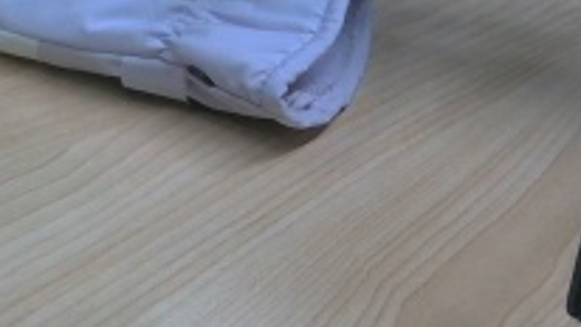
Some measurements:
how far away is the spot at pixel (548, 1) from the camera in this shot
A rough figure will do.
That's 35cm.
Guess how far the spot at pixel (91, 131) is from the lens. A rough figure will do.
Maybe 22cm.
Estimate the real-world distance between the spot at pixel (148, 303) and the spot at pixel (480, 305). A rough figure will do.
That's roughly 9cm.
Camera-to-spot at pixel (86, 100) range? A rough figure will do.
I'd say 24cm.
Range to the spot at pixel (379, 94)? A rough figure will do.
Around 26cm.
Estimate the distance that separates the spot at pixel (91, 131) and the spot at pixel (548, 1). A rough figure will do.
I'd say 26cm.
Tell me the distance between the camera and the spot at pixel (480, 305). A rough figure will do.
Roughly 17cm.
